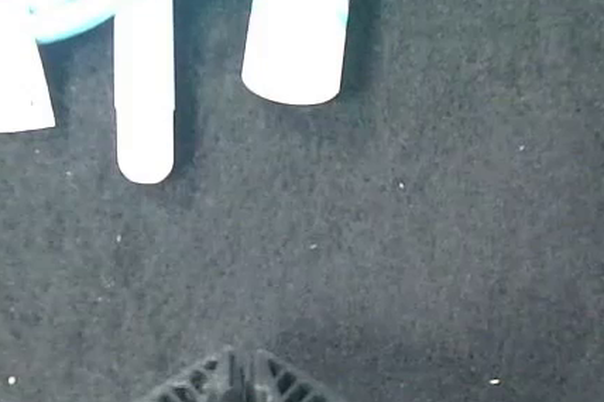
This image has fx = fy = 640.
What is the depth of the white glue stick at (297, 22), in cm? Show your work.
True size ≈ 2.2 cm
Opposite edges: (250, 18), (346, 28)
Size in pixels = √((346 - 250)² + (28 - 18)²) = 97 px
Depth = focal length · true size / size in pixels = 640 · 2.2 / 97 = 14.5 cm
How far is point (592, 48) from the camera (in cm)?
15.2
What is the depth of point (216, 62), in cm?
15.9
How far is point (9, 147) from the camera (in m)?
0.164
